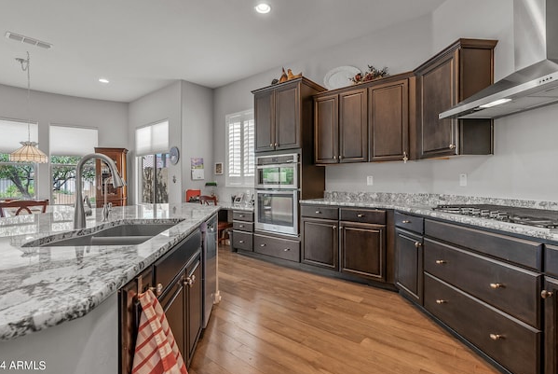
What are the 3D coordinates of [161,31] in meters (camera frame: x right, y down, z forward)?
(-1.52, -2.02, 3.67)

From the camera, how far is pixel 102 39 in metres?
3.86

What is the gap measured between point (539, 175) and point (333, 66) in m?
2.83

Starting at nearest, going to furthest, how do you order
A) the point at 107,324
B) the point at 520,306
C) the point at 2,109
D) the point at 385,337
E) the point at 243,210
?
the point at 107,324
the point at 520,306
the point at 385,337
the point at 243,210
the point at 2,109

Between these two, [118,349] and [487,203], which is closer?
[118,349]

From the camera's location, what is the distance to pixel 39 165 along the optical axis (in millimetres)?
5759

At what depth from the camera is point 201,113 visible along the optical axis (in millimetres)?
5691

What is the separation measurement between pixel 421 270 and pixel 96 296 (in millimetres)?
2501

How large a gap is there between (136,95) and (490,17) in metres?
6.29

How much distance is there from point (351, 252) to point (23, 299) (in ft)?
9.82

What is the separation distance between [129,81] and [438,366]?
619 centimetres

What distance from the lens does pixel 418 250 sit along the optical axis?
8.27 ft

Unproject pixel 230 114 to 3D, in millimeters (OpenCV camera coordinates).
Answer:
(-945, -1416, 5525)

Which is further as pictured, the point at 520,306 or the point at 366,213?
the point at 366,213

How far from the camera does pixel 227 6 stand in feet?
10.4

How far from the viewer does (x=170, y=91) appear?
5588mm

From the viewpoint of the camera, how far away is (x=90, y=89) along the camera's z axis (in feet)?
19.0

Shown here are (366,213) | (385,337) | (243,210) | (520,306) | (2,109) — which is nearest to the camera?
(520,306)

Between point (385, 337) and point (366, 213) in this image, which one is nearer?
point (385, 337)

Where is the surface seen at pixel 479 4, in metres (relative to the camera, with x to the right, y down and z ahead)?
(1.92, -1.75, 2.71)

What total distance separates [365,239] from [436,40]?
2.41 metres

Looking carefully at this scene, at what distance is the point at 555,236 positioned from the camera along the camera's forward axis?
140cm

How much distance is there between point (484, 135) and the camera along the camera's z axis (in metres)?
2.55
